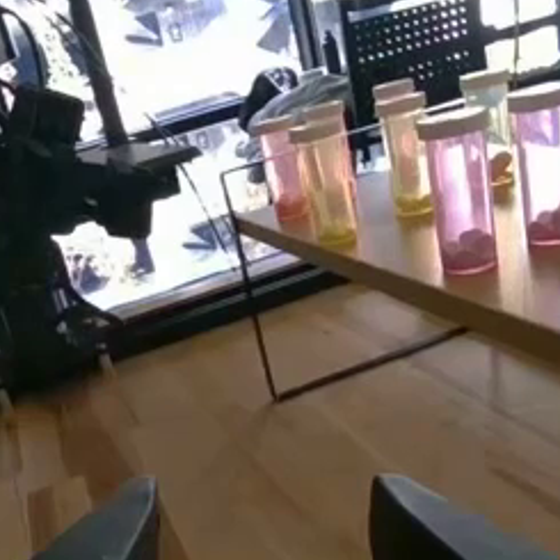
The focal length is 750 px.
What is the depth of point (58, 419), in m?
0.661
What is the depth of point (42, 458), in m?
0.599
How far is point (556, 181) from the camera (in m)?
0.297
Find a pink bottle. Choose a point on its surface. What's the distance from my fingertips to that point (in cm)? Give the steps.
Where the fingertips would meet: at (279, 506), depth ≈ 10.9 cm
Pink bottle: at (453, 133), depth ≈ 27.9 cm
Ahead = object depth − fingertip depth = 27.9 − 10.9 = 17.0 cm
Right of the fingertips ≈ 8.2 cm
Down from the fingertips ≈ -11.1 cm
Distance = √(ahead² + right² + down²) = √(17.0² + 8.2² + (-11.1)²) = 21.9 cm
